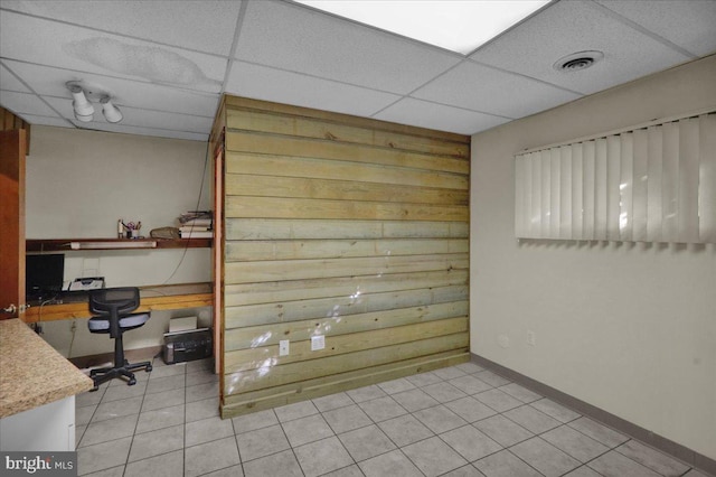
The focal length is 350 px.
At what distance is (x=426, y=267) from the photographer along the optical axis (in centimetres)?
364

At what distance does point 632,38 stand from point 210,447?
351 cm

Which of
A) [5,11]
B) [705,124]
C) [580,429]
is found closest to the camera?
[5,11]

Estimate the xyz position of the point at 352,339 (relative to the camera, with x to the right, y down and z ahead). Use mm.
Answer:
(-47, 942, 3262)

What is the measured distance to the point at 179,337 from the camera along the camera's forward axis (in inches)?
150

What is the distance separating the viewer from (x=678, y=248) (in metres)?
2.25

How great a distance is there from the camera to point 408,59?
2.14m

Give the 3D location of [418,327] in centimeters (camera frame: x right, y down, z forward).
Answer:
(63, 92, 362)

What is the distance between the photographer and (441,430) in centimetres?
259

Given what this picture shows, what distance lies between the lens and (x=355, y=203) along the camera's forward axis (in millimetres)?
3232

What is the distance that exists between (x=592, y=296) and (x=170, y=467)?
3.19m

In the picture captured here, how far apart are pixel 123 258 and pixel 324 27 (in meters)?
3.45

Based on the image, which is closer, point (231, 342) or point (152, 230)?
point (231, 342)

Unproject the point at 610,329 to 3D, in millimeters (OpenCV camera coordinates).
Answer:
(1892, 684, 2631)

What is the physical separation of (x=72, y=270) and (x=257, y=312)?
2339mm

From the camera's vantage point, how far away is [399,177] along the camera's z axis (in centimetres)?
345

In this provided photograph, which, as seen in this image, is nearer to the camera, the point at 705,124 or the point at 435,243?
the point at 705,124

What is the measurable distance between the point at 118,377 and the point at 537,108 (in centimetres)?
459

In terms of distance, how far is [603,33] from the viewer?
71.5 inches

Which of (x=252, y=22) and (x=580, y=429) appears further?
(x=580, y=429)

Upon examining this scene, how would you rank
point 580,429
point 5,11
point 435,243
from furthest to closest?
1. point 435,243
2. point 580,429
3. point 5,11

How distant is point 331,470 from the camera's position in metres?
2.15

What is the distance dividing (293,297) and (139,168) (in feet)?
8.18
